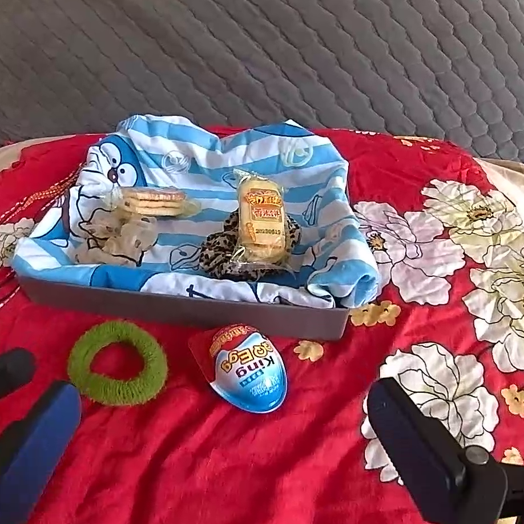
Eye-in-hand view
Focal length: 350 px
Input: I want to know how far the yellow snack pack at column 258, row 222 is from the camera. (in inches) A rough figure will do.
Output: 11 inches.
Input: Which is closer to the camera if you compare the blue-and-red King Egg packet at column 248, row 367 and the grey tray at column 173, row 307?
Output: I'd say the blue-and-red King Egg packet.
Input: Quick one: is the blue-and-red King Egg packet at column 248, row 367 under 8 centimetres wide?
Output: Yes
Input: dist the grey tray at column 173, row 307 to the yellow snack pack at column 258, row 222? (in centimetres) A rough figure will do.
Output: They're about 10 centimetres apart.
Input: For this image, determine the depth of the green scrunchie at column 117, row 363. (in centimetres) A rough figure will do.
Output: About 26 centimetres.
